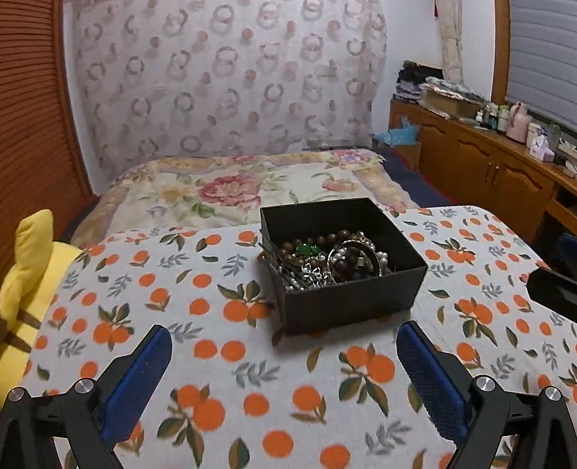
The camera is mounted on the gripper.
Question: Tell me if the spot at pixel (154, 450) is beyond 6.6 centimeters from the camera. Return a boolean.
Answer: True

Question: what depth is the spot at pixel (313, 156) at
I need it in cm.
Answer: About 138.7 centimeters from the camera.

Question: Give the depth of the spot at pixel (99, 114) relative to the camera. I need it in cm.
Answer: About 159.6 centimeters from the camera.

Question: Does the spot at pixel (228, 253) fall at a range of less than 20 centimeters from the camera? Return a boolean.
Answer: False

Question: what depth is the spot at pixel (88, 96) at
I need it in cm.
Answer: It's about 149.0 centimeters away.

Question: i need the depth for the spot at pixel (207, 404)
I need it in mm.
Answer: Estimated at 175 millimeters.

